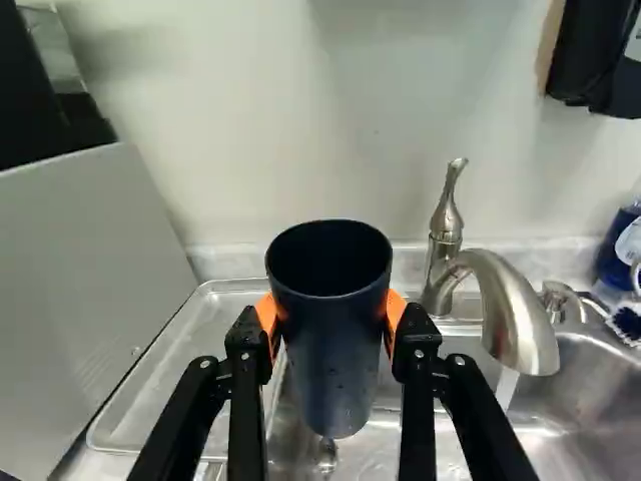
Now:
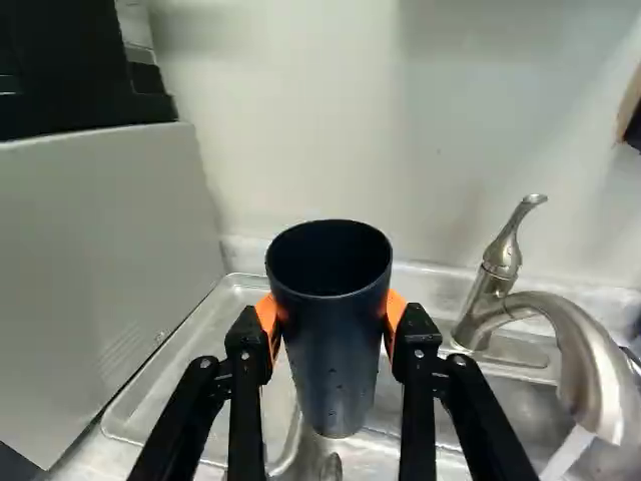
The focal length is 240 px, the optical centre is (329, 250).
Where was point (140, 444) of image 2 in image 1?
[129, 451]
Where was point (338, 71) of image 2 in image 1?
[264, 70]
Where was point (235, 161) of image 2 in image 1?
[186, 172]
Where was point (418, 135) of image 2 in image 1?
[353, 121]
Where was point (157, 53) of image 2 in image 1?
[86, 81]
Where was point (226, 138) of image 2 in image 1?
[173, 151]
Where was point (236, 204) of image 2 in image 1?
[197, 214]
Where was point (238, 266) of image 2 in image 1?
[211, 273]
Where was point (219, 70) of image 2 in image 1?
[152, 86]
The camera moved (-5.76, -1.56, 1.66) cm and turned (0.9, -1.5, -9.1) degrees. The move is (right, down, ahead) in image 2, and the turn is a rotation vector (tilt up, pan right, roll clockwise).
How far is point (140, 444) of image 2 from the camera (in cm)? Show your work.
Same point in image 1: (129, 451)
Lens distortion: too large to triangulate
Estimated depth ≈ 26.8 cm
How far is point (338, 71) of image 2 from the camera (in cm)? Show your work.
Same point in image 1: (264, 70)
Lens distortion: small
With the camera's turn undone = (264, 70) rotated by (-0.9, 1.5, 9.1) degrees = (300, 69)
Disparity in x = 300 - 338 = -38 px
Pixels from centre = 300 - 329 = -29 px
Depth = (focal length × move right - pixels from centre × move ahead) / disparity = (240 × (-5.76) - (-29) × 1.66) / (-38) = (-1382.4 - (-48.14)) / (-38) = -1334.26 / (-38) = 35.1 cm
